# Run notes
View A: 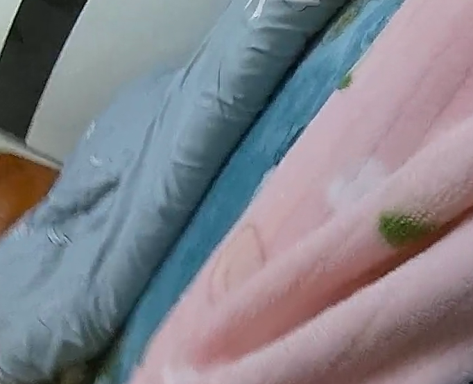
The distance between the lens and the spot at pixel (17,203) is 1429 millimeters.
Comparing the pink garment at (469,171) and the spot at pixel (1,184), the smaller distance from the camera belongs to the pink garment at (469,171).
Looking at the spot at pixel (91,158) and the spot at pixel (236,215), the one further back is the spot at pixel (91,158).
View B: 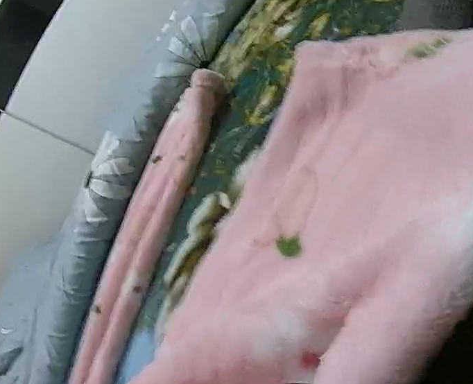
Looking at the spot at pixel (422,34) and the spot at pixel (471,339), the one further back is the spot at pixel (422,34).
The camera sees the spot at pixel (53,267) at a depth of 899 millimeters.
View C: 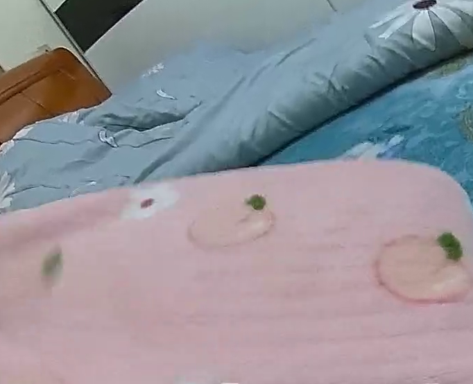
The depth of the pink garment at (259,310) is 147 millimeters.
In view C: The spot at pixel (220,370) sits 129 millimeters from the camera.
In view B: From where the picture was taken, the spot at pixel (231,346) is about 155 millimeters away.
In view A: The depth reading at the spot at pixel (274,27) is 424 millimeters.
